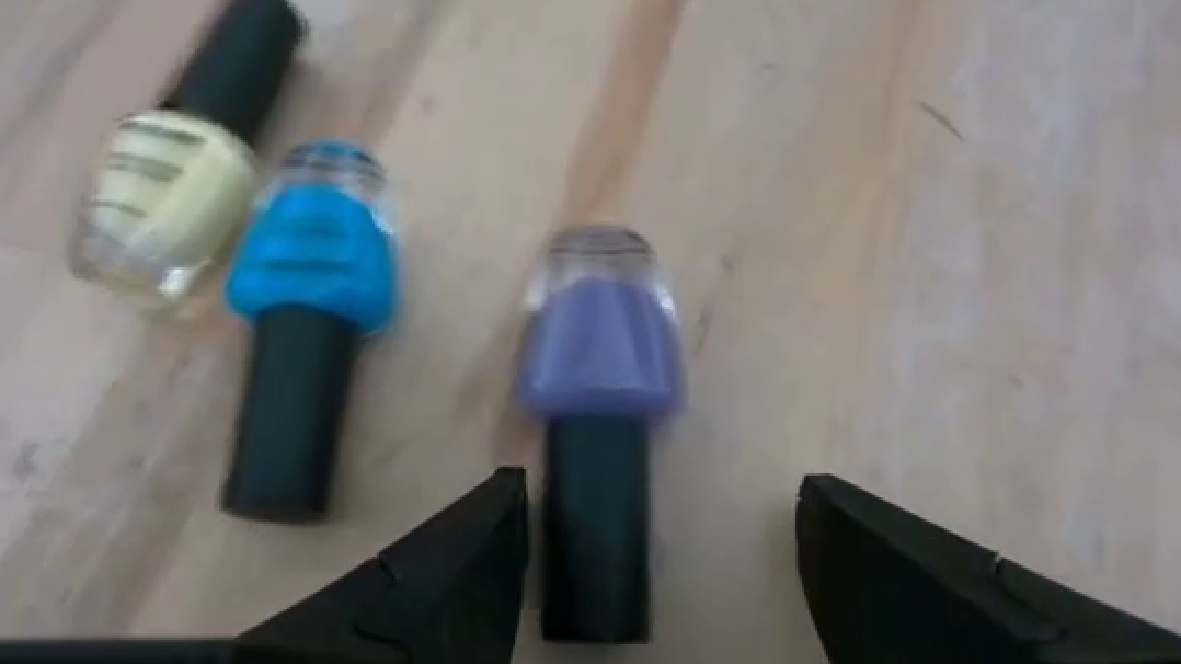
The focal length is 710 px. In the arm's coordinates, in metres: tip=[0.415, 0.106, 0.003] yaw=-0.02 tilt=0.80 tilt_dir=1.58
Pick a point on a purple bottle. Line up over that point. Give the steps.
Purple bottle: pixel (601, 395)
Spot straight below the gripper: (656, 498)
Error right in the image ≈ -0.008 m
Error up in the image ≈ 0.011 m
Image right, in the arm's axes = (cos(yaw), sin(yaw)) = (cos(-0.02), sin(-0.02)) = (1.000, -0.020)
Image up, in the arm's axes = (-sin(yaw), cos(yaw)) = (0.020, 1.000)
Move = error right × image right + error up × image up = -0.008 × (1.000, -0.020) + 0.011 × (0.020, 1.000) = (-0.008, 0.011) m
New position = tip + move = (0.415, 0.106) + (-0.008, 0.011) = (0.407, 0.117) m
Length of the move = √((-0.008)² + 0.011²) = 0.014 m
Lined up before the move (within 0.02 m)? 0.014 < 0.02, so yes
